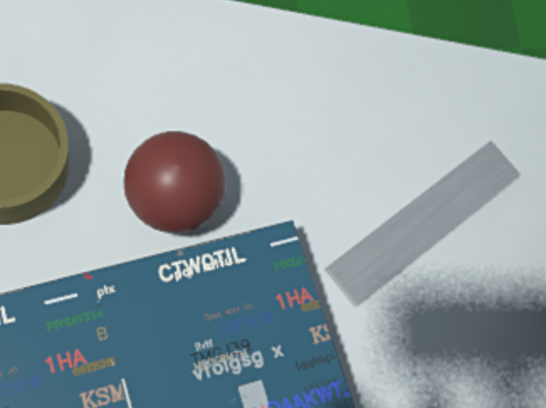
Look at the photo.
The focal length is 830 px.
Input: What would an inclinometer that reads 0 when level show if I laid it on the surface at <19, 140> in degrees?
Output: Roughly 0°.
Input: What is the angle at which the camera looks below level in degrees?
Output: Roughly 68°.
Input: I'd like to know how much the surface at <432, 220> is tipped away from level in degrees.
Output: Roughly 0°.
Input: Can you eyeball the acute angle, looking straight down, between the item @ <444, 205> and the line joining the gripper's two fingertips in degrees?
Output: Roughly 39°.
